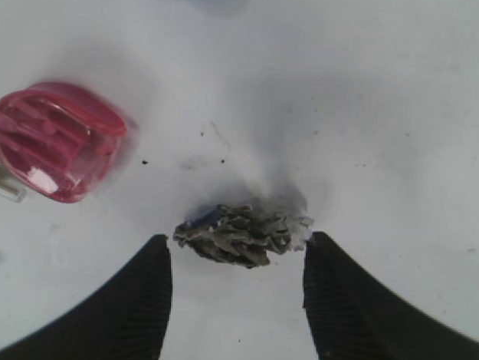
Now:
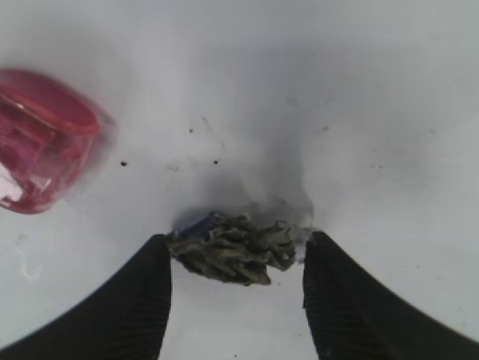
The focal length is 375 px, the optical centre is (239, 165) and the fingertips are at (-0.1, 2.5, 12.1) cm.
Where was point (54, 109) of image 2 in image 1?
[90, 113]
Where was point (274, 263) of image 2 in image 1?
[273, 247]
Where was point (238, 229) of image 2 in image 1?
[242, 217]
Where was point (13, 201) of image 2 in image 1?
[53, 191]
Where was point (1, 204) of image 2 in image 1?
[43, 193]
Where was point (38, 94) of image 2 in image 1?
[77, 101]
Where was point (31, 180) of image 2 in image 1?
[68, 175]
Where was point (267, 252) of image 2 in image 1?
[267, 237]
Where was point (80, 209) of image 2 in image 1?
[106, 202]
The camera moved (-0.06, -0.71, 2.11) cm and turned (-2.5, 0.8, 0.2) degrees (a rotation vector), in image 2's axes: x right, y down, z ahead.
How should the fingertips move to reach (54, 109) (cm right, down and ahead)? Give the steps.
In image 1: (90, 113)
Lens distortion: small
Without the rotation = (90, 113) rotated by (2.5, -0.8, -0.2) degrees = (83, 96)
Shift in x = 83 - 54 = 29 px
Pixels from centre = 83 - 239 = -156 px
Depth = (focal length * move right - pixels from centre * move ahead) / shift = (375 * (-0.06) - (-156) * 2.11) / 29 = (-22.5 - (-329.16)) / 29 = 306.66 / 29 = 10.6 cm
Right of the camera = (x - centre x) * depth / focal length = (54 - 239) * 10.6 / 375 = -5.2 cm
Down from the camera = (y - centre y) * depth / focal length = (109 - 165) * 10.6 / 375 = -1.6 cm
Offset = (right, down, depth) - fingertips = (-5.2, -1.6, 10.6) - (-0.1, 2.5, 12.1) = (-5.1, -4.1, -1.5) cm
Between the fingers? no
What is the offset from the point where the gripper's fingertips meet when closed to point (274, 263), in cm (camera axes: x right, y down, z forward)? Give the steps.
In image 1: (273, 247)
Lens distortion: small
Without the rotation = (273, 247) rotated by (2.5, -0.8, -0.2) degrees = (268, 230)
Shift in y = 230 - 263 = -33 px
Pixels from centre = 230 - 165 = 65 px
Depth = (focal length * move down - pixels from centre * move ahead) / shift = (375 * (-0.71) - 65 * 2.11) / (-33) = (-266.25 - 137.15) / (-33) = -403.4 / (-33) = 12.2 cm
Right of the camera = (x - centre x) * depth / focal length = (274 - 239) * 12.2 / 375 = 1.1 cm
Down from the camera = (y - centre y) * depth / focal length = (263 - 165) * 12.2 / 375 = 3.2 cm
Offset = (right, down, depth) - fingertips = (1.1, 3.2, 12.2) - (-0.1, 2.5, 12.1) = (1.2, 0.7, 0.1) cm
Between the fingers? yes
